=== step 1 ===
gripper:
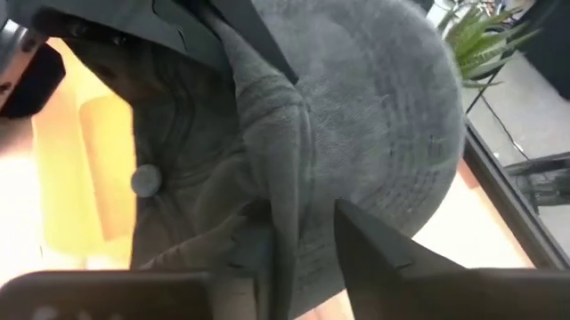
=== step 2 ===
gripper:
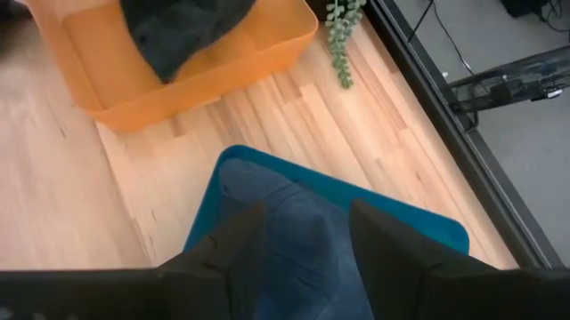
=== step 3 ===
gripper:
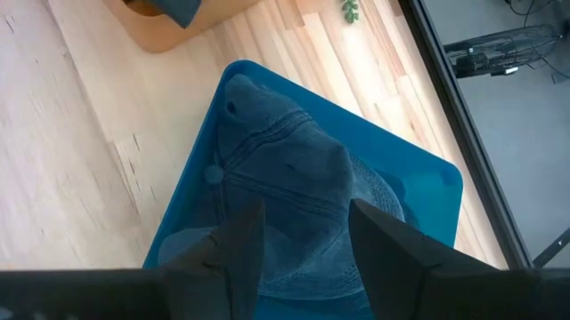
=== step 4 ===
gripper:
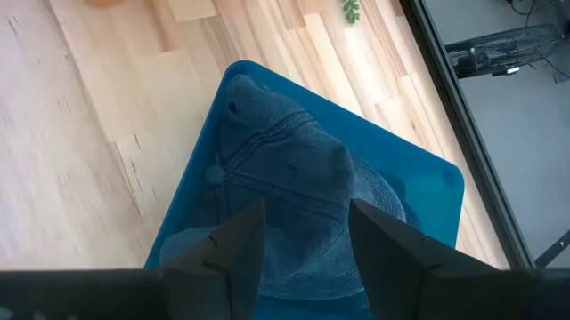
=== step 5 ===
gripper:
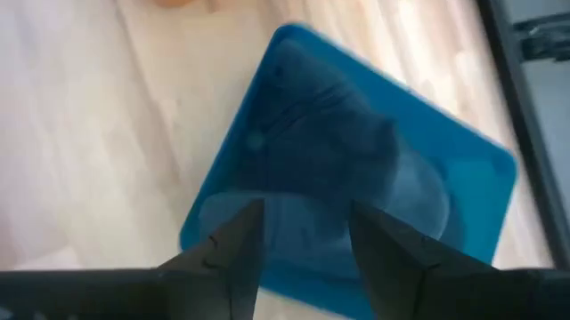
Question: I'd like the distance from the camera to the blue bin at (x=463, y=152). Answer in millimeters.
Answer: around 277 millimeters

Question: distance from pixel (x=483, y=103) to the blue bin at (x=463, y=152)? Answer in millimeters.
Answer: around 124 millimeters

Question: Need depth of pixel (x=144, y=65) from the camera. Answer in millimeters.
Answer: around 245 millimeters

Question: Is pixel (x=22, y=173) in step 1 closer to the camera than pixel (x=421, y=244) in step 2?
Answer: no

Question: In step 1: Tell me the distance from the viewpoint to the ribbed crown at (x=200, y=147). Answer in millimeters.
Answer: around 124 millimeters

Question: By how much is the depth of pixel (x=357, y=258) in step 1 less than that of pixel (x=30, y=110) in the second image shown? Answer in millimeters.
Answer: 214 millimeters

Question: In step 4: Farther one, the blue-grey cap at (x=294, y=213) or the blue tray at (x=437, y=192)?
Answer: the blue tray

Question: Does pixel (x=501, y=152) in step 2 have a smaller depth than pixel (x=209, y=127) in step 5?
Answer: no

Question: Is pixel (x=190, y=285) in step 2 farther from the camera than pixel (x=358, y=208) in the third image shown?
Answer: no

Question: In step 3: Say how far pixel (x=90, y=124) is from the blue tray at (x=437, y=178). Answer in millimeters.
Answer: around 331 millimeters

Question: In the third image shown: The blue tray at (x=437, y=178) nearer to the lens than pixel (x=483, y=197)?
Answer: yes

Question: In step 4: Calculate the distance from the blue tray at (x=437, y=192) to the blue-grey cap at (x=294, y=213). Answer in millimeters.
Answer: around 174 millimeters

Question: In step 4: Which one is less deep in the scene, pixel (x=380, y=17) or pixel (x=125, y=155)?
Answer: pixel (x=125, y=155)

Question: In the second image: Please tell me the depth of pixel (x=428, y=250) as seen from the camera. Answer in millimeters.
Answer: around 67 millimeters

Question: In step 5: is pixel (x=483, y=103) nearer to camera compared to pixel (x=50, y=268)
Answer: no

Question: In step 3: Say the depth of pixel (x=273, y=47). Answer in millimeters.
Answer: around 311 millimeters

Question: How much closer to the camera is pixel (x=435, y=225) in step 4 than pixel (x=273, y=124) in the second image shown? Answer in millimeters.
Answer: 46 millimeters

